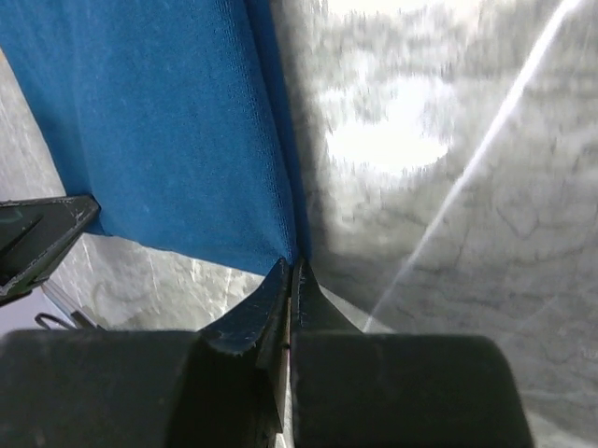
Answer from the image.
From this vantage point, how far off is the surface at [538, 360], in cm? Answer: 10 centimeters
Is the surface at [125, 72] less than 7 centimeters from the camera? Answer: nope
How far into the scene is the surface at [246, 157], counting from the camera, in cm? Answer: 14 centimeters
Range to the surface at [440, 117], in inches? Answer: 4 inches
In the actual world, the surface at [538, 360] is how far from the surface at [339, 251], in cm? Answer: 7 centimeters
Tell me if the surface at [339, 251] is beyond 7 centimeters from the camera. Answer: yep
